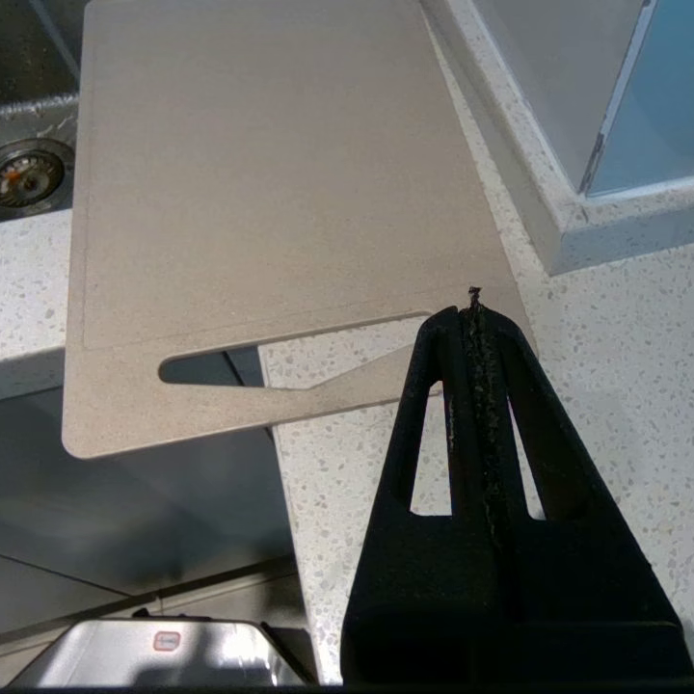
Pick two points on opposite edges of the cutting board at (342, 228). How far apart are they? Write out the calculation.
Actual span ≈ 24.9 cm
Endpoints: (72, 228), (495, 228)
Span in the image = 495 − 72 = 423 px
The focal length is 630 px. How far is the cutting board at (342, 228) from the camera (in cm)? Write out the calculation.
Distance from the camera = focal length × actual span ÷ span in the image = 630 × 24.9 ÷ 423 = 37.1 cm
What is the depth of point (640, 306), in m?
0.344
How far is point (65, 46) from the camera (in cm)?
68.5
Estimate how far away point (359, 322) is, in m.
0.337
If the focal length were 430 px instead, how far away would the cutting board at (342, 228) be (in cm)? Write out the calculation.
Distance from the camera = focal length × actual span ÷ span in the image = 430 × 24.9 ÷ 423 = 25.3 cm
